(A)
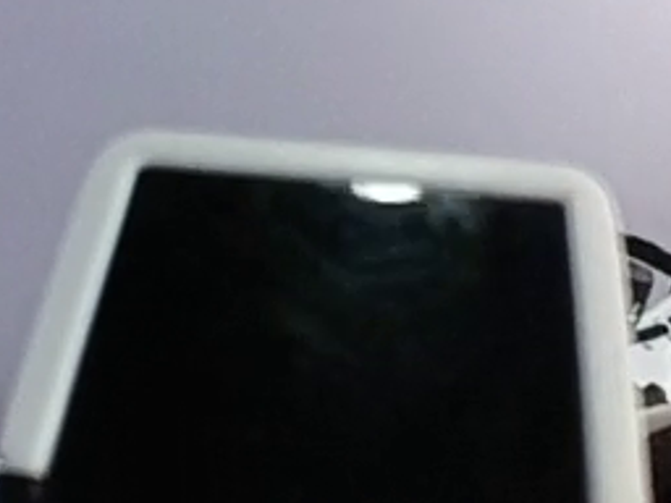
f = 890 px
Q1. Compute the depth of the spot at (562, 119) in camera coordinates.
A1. 30.3 inches.

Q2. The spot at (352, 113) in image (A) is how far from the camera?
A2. 31.1 inches.

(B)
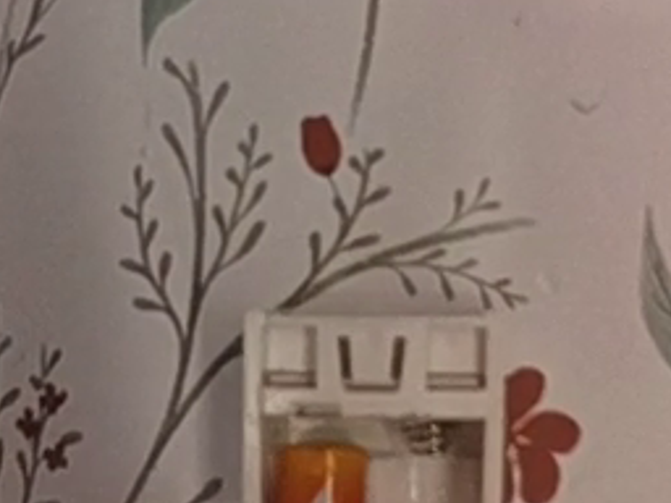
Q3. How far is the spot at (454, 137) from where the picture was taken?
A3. 4.7 inches.

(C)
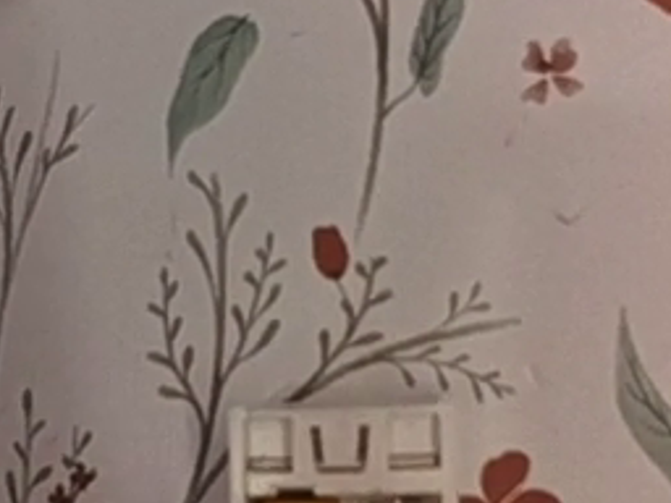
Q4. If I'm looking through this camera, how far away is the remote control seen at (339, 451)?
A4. 4.3 inches.

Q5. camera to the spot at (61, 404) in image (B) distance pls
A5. 4.9 inches.

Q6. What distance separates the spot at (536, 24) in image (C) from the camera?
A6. 5.4 inches.

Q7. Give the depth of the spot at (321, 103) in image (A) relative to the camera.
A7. 31.1 inches.

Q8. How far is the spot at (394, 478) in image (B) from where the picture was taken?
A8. 4.1 inches.

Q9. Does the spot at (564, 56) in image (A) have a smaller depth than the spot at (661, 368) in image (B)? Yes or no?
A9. No.

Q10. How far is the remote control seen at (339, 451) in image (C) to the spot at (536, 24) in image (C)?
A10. 2.9 inches.

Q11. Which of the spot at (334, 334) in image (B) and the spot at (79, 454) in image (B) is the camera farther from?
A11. The spot at (79, 454) in image (B).

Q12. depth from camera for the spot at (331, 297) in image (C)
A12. 5.3 inches.

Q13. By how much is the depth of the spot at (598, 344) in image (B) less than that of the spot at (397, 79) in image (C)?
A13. 1.0 inches.

